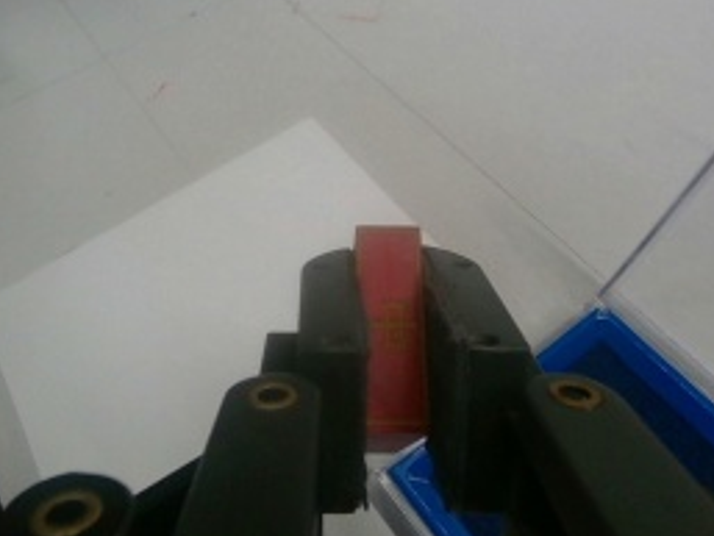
**Please compute the straight-line distance between the surface at (582, 337) and the small red block at pixel (390, 329). Answer in a sentence.**
The actual distance between the surface at (582, 337) and the small red block at pixel (390, 329) is close to 103 millimetres.

**Along the viewing direction, how far away is the small red block at pixel (390, 329)? Answer in a sentence.**
The depth at the small red block at pixel (390, 329) is 95 millimetres.

**From the surface at (465, 365), how far is the surface at (231, 265)? Answer in a sentence.**
As the crow flies, the surface at (465, 365) to the surface at (231, 265) is 154 millimetres.

